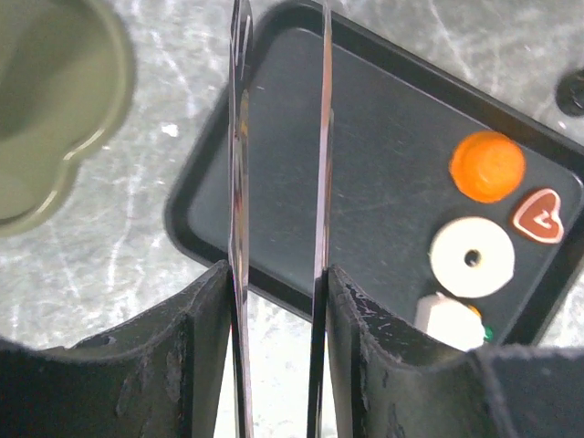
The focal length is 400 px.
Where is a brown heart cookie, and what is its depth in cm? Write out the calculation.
Location: (537, 223)
Endpoints: (534, 192), (539, 242)
Apparent size = sqrt((539 - 534)**2 + (242 - 192)**2) = 50 px
Actual size ~ 4.4 cm
Depth = focal length * actual size / apparent size = 400 * 4.4 / 50 = 35.2 cm
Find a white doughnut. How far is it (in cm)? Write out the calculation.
Location: (472, 248)
Endpoints: (430, 257), (514, 257)
Apparent size = 514 - 430 = 84 px
Actual size ~ 6.9 cm
Depth = focal length * actual size / apparent size = 400 * 6.9 / 84 = 32.9 cm
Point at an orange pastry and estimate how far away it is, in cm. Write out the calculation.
Location: (488, 159)
Endpoints: (462, 141), (512, 191)
Apparent size = sqrt((512 - 462)**2 + (191 - 141)**2) = 71 px
Actual size ~ 5.9 cm
Depth = focal length * actual size / apparent size = 400 * 5.9 / 71 = 33.2 cm
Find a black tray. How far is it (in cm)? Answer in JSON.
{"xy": [408, 109], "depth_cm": 35.1}
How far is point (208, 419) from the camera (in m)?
0.109
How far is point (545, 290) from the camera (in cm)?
34.8
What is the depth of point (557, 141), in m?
0.327
